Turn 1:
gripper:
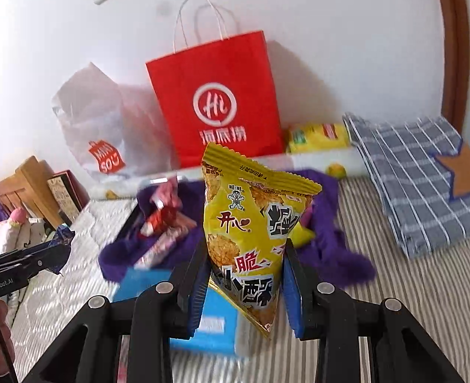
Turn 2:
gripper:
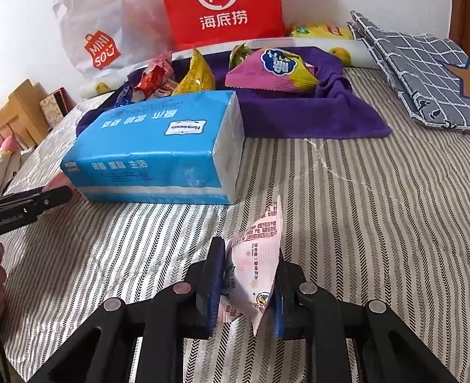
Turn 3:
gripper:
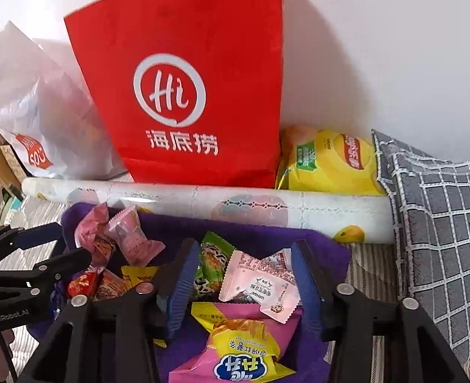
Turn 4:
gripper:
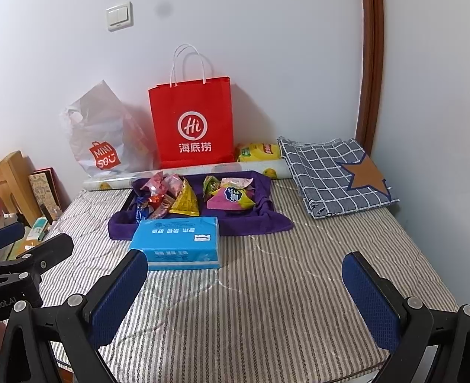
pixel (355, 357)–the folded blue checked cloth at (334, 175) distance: 463 millimeters
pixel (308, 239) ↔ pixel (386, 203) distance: 248 millimeters
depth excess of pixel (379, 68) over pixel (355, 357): 330 millimeters
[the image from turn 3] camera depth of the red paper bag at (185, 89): 201 millimeters
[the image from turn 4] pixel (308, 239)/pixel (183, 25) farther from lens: pixel (183, 25)
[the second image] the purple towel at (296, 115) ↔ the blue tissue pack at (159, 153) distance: 128 millimeters
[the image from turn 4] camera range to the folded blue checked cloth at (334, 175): 581 millimeters
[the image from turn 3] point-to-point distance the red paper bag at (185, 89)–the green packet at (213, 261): 165 millimeters
